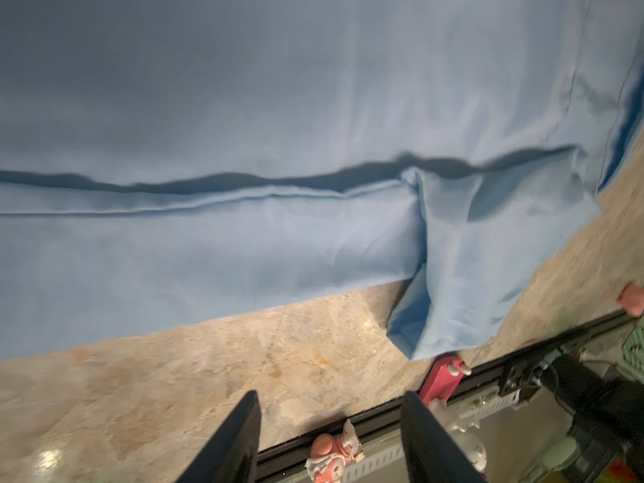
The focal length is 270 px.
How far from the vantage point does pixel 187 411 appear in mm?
225

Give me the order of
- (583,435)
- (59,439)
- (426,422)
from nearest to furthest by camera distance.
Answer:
(426,422) < (59,439) < (583,435)

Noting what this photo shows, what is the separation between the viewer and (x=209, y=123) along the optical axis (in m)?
0.149

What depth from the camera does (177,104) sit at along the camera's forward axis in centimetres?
14.2

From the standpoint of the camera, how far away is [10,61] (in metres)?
0.119

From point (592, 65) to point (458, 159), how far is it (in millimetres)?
140

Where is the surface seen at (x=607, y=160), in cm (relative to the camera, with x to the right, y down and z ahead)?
(29.1, -7.7, 26.9)

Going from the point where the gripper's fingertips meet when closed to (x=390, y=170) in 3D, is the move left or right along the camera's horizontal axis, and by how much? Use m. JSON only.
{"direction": "right", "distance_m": 0.047}

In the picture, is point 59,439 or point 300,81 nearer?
point 300,81

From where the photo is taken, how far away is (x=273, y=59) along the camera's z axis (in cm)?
14.8

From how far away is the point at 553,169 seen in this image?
23.2 centimetres

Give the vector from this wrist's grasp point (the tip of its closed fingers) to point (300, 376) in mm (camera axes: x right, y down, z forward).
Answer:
(-23, 67, 163)

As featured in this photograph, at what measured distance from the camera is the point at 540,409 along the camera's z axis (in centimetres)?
53.7

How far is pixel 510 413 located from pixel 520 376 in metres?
0.133

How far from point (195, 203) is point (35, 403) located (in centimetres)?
16.6

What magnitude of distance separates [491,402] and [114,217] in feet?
1.729

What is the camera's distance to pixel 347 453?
27.9 centimetres

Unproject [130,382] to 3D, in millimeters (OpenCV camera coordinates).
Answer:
(-137, 95, 197)

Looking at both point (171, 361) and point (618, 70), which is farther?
point (618, 70)

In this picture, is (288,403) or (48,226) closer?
(48,226)

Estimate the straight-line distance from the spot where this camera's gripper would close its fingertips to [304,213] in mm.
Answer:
112

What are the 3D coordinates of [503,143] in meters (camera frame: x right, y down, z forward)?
(0.150, -0.075, 0.221)

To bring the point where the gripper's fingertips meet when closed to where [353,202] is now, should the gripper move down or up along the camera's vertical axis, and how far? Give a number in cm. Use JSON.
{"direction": "up", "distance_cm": 7.8}

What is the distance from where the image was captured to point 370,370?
0.953 feet

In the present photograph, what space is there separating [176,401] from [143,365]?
4.5 cm

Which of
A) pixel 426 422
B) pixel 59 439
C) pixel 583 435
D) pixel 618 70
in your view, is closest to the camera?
pixel 426 422
